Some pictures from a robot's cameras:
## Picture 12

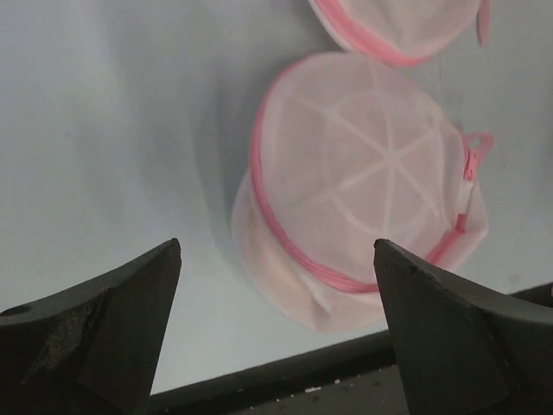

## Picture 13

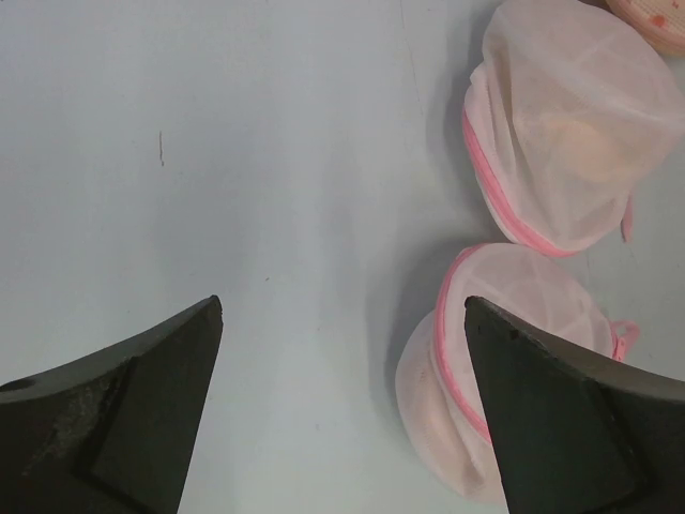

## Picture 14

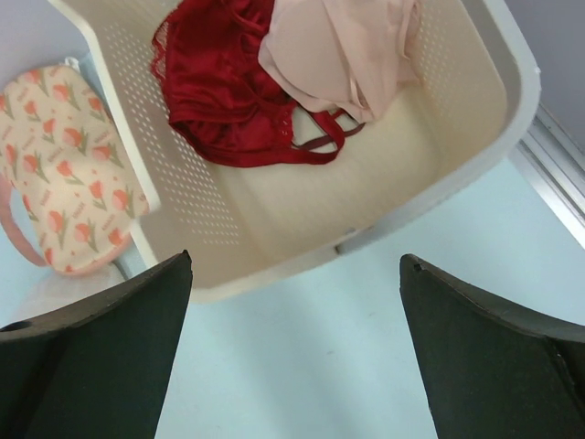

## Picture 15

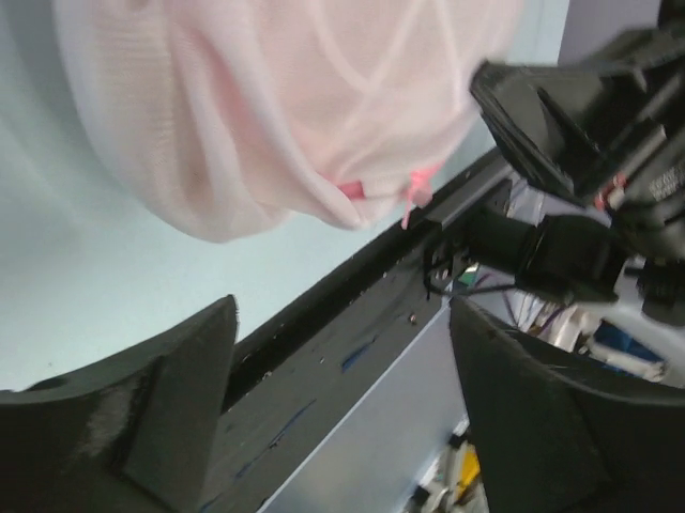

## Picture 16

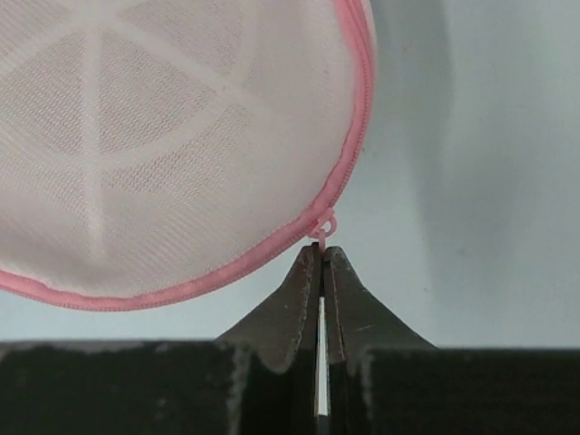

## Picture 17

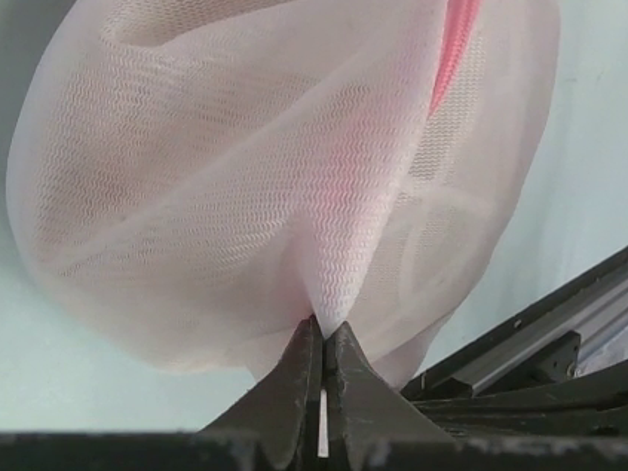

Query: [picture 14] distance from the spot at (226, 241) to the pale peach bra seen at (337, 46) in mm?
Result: 214
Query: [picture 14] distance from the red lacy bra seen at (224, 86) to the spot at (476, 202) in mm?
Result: 289
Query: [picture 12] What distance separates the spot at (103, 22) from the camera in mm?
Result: 209
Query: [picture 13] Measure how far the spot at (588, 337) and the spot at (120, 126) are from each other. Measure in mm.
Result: 376
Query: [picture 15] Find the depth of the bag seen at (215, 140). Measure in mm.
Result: 118
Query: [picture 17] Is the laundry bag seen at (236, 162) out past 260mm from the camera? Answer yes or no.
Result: no
